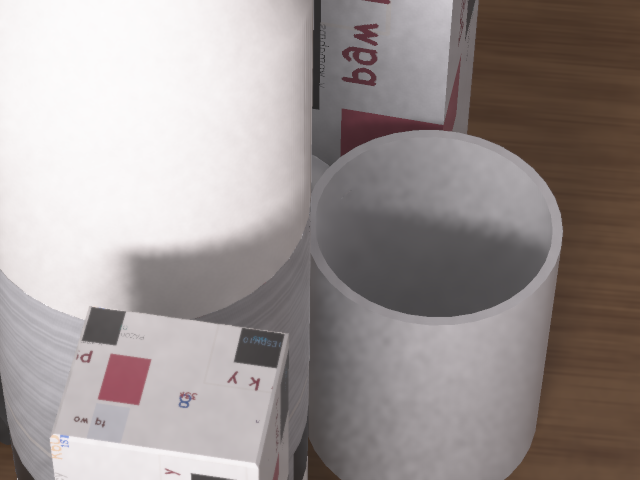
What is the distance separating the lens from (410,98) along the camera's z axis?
714 mm

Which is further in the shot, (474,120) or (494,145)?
(474,120)

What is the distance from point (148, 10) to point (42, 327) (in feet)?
0.372

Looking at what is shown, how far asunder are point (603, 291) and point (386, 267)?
8.4cm

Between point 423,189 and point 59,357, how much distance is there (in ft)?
0.555

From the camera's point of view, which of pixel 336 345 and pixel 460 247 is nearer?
pixel 336 345

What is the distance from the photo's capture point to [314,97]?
0.723 metres

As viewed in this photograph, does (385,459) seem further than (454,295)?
No

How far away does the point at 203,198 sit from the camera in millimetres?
553

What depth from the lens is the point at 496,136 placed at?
33.02 inches

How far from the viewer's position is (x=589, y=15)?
880mm

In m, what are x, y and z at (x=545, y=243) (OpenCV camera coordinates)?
(0.068, 0.001, 0.704)

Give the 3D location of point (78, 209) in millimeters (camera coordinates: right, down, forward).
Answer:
(-57, -7, 552)

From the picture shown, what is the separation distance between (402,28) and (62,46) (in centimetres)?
19.1

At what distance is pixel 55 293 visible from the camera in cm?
58.1

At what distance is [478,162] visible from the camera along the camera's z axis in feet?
2.348

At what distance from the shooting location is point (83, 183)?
1.786ft
